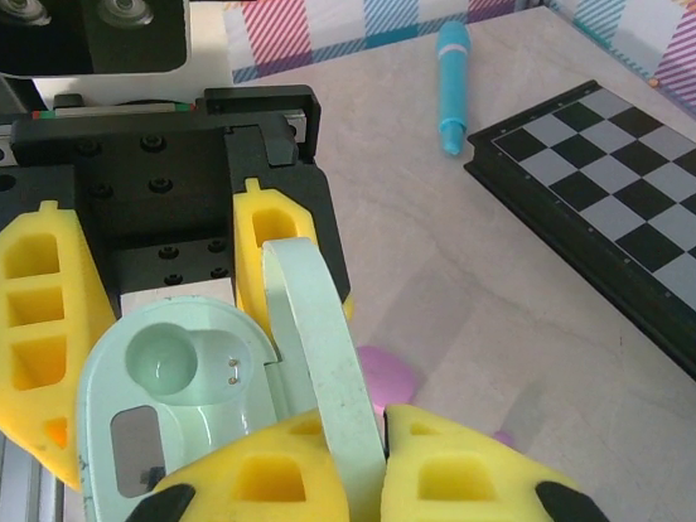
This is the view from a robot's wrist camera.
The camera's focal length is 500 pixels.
**Question:** which one closer to camera, the spot at (x=532, y=126) or the spot at (x=613, y=401)?
**Answer:** the spot at (x=613, y=401)

**Question:** At what distance from the camera does the spot at (x=566, y=27) appear?
**Answer:** about 0.699 metres

**Question:** Camera-to-spot at (x=487, y=232) range?
**Answer:** about 0.484 metres

